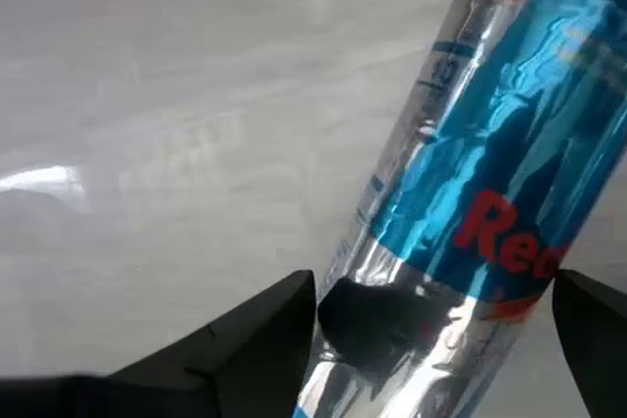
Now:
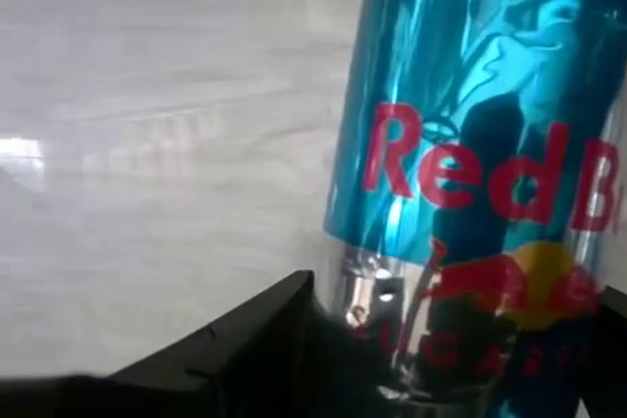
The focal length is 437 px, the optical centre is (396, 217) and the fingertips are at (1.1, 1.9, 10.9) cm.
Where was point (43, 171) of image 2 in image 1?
[84, 195]
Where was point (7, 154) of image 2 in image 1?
[48, 183]
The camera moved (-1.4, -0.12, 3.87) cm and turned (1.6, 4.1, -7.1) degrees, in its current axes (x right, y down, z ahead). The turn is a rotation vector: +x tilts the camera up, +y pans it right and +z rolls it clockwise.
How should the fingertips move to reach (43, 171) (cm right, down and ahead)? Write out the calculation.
Same point in image 1: (84, 195)
Lens distortion: small
Corrected for the turn = (84, 195) rotated by (-1.6, -4.1, 7.1) degrees = (40, 164)
Disparity in y = 164 - 171 = -7 px, too small to triangulate
Depth ~ 12.8 cm
Right of the camera ~ -10.5 cm
Down from the camera ~ -1.3 cm
From the fingertips = (right, down, depth) - fingertips = (-10.5, -1.3, 12.8) - (1.1, 1.9, 10.9) = (-11.6, -3.2, 1.9) cm
Would closing now pinch that exact spot? no
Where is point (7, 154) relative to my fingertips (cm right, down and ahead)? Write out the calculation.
Same point in image 1: (48, 183)
Lens distortion: small
Corrected for the turn = (48, 183) rotated by (-1.6, -4.1, 7.1) degrees = (2, 146)
Disparity in y = 146 - 154 = -8 px, too small to triangulate
Depth ~ 12.9 cm
Right of the camera = (x - centre x) * depth / focal length = (7 - 396) * 12.9 / 437 = -11.5 cm
Down from the camera = (y - centre y) * depth / focal length = (154 - 217) * 12.9 / 437 = -1.9 cm
From the fingertips = (right, down, depth) - fingertips = (-11.5, -1.9, 12.9) - (1.1, 1.9, 10.9) = (-12.6, -3.8, 2.0) cm
Would closing now pinch that exact spot? no
